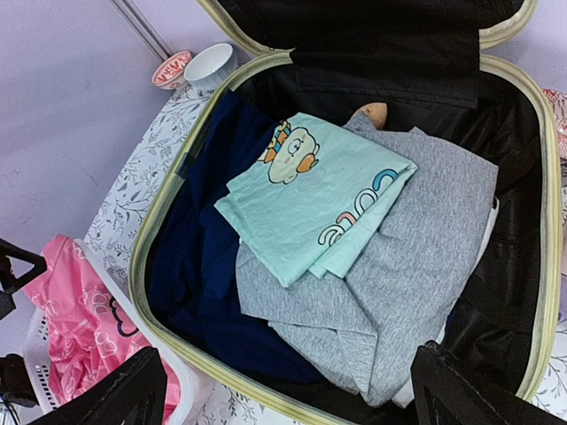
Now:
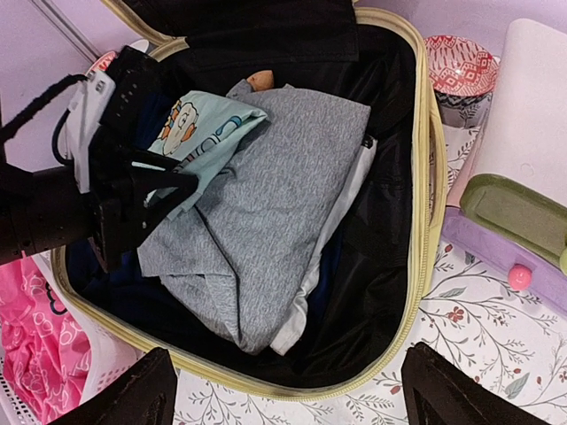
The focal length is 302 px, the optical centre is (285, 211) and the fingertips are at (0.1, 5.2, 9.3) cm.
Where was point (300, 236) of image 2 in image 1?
[446, 301]
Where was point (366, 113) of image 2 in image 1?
[496, 174]
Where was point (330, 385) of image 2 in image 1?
out of view
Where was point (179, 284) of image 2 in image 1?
[303, 334]
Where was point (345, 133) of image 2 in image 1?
[482, 194]
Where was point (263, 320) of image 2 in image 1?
[395, 377]
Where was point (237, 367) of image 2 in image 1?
[349, 416]
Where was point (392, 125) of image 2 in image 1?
[510, 183]
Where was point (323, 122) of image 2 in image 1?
[464, 181]
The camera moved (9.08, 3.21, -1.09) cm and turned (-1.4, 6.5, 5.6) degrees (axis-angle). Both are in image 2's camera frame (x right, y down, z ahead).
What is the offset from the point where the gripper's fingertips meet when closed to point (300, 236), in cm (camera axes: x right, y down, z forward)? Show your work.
Same point in image 1: (446, 301)
Lens distortion: too large to triangulate
Depth by eye: about 22.2 cm
Right of the camera = (x - centre x) * depth / focal length = (300 - 285) * 22.2 / 302 = 1.1 cm
Down from the camera = (y - centre y) * depth / focal length = (236 - 211) * 22.2 / 302 = 1.8 cm
Offset = (right, down, depth) - fingertips = (1.1, 1.8, 22.2) - (0.1, 5.2, 9.3) = (1.0, -3.4, 12.9) cm
Would closing now pinch that exact spot? no
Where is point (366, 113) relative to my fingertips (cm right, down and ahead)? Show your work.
Same point in image 1: (496, 174)
Lens distortion: too large to triangulate
Depth by eye: about 26.7 cm
Right of the camera: about 7.6 cm
Down from the camera: about -9.1 cm
Offset = (right, down, depth) - fingertips = (7.6, -9.1, 26.7) - (0.1, 5.2, 9.3) = (7.5, -14.3, 17.4) cm
Would closing now pinch that exact spot? no
